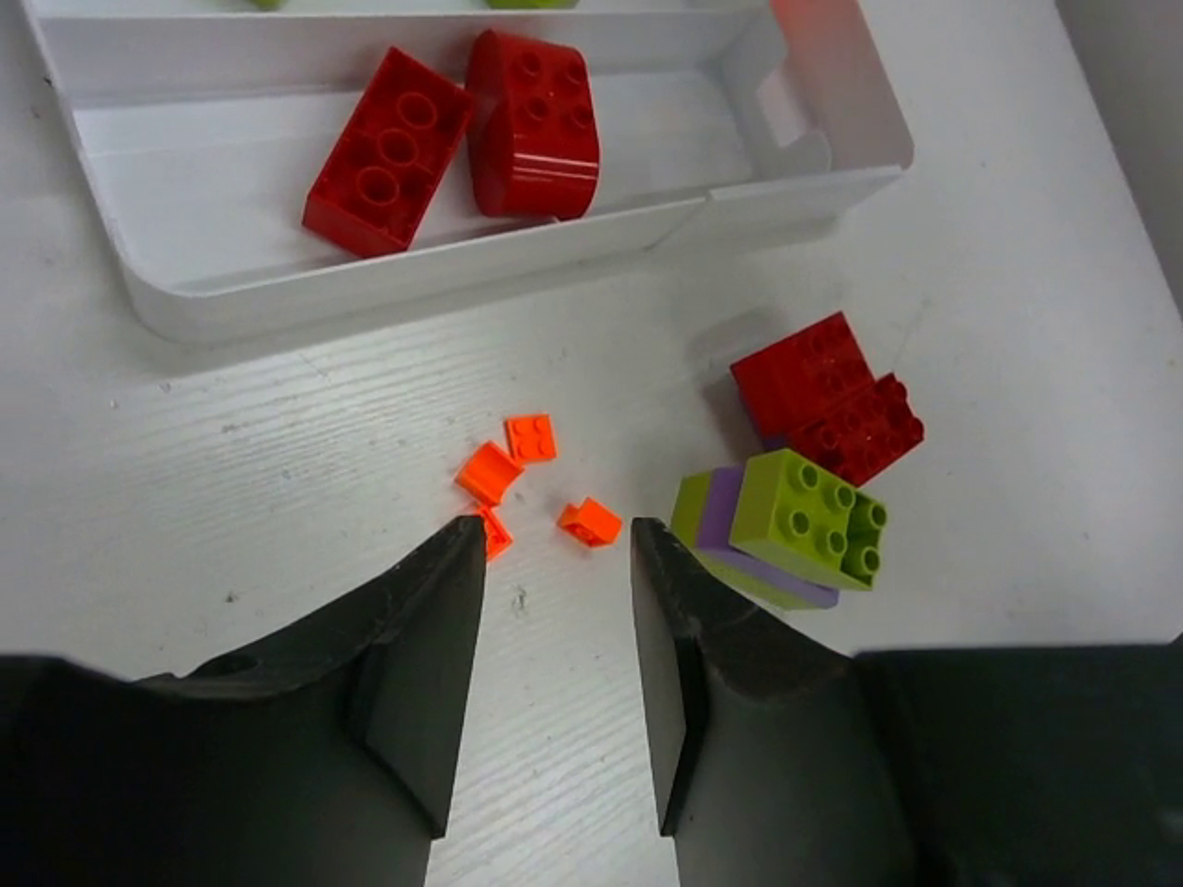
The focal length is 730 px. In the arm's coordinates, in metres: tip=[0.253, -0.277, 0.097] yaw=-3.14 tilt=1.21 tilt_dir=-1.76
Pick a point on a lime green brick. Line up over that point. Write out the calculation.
Lime green brick: at (803, 518)
Spot straight below the gripper: (442, 578)
Offset right in the picture ≈ 0.099 m
Offset up in the picture ≈ 0.018 m
Picture right, in the arm's axes = (cos(yaw), sin(yaw)) = (cos(-3.14), sin(-3.14)) = (-1.000, -0.002)
Picture up, in the arm's axes = (-sin(yaw), cos(yaw)) = (0.002, -1.000)
Move = offset right × picture right + offset up × picture up = 0.099 × (-1.000, -0.002) + 0.018 × (0.002, -1.000) = (-0.099, -0.018) m
Target = tip + move = (0.253, -0.277) + (-0.099, -0.018) = (0.154, -0.295) m
Length of the move = √((-0.099)² + (-0.018)²) = 0.101 m
Already lined up (within 0.02 m)? 0.101 ≥ 0.02, so no
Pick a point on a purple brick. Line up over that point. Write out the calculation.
Purple brick: at (725, 479)
Spot straight below the gripper: (442, 578)
Offset right in the picture ≈ 0.092 m
Offset up in the picture ≈ 0.036 m
Picture right, in the arm's axes = (cos(yaw), sin(yaw)) = (cos(-3.14), sin(-3.14)) = (-1.000, -0.002)
Picture up, in the arm's axes = (-sin(yaw), cos(yaw)) = (0.002, -1.000)
Move = offset right × picture right + offset up × picture up = 0.092 × (-1.000, -0.002) + 0.036 × (0.002, -1.000) = (-0.092, -0.036) m
Target = tip + move = (0.253, -0.277) + (-0.092, -0.036) = (0.161, -0.313) m
Length of the move = √((-0.092)² + (-0.036)²) = 0.099 m
Already lined up (within 0.02 m)? 0.099 ≥ 0.02, so no
